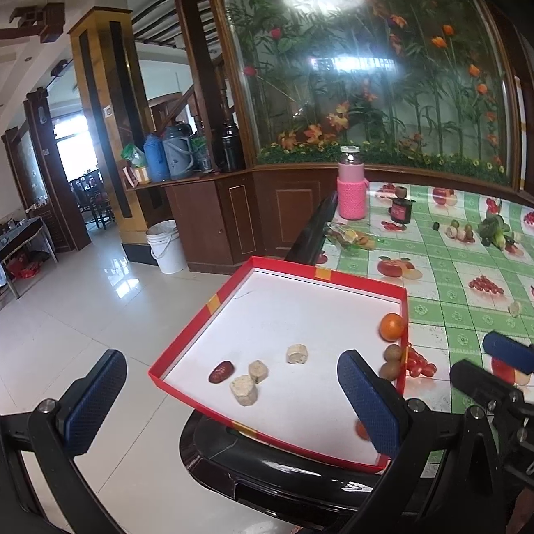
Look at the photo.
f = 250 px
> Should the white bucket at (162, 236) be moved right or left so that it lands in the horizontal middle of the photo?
Right.
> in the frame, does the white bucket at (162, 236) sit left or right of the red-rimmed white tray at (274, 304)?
Left.
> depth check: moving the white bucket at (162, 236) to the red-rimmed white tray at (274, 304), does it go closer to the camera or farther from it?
Closer.
